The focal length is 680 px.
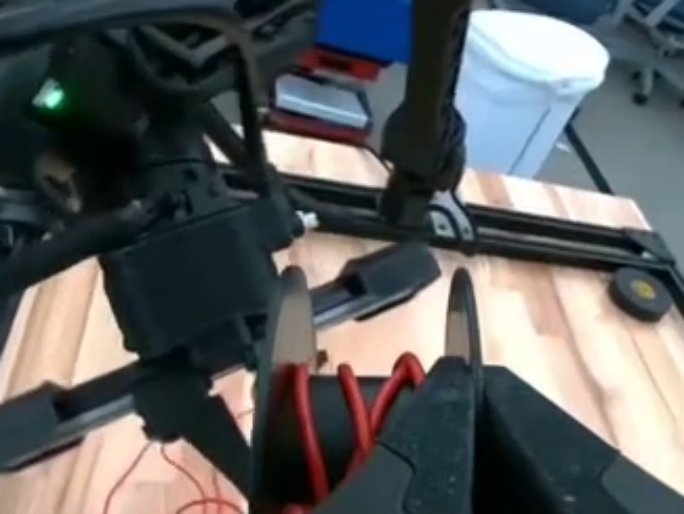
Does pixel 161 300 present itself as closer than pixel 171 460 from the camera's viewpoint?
Yes

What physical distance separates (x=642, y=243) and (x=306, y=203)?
18.05 inches

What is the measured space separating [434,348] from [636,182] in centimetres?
241.7

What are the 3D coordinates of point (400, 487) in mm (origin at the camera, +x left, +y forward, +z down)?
(-6, 64, 22)

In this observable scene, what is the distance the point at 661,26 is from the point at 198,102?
3.729 m

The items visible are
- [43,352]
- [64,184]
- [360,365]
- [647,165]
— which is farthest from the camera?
[647,165]

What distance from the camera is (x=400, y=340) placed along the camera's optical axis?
66.3 cm

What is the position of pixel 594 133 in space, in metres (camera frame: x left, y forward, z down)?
(-1.144, 2.994, -0.557)

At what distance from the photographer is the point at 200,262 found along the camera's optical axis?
208 millimetres

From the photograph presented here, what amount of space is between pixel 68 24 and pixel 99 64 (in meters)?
0.050

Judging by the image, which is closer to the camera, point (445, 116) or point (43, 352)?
point (43, 352)

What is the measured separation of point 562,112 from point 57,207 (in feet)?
6.112

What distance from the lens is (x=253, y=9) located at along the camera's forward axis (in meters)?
0.265

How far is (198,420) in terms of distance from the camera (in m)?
0.244

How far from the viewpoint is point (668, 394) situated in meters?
0.695

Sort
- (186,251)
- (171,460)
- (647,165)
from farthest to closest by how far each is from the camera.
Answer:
(647,165) → (171,460) → (186,251)

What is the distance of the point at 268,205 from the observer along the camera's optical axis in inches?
8.29

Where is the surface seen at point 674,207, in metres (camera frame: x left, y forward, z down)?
(-1.365, 2.675, -0.204)

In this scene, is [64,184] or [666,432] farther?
[666,432]

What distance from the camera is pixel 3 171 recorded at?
0.684 feet

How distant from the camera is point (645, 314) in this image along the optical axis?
77.8cm

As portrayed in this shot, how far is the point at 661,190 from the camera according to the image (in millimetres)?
2742

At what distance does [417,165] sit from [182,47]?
1.622ft
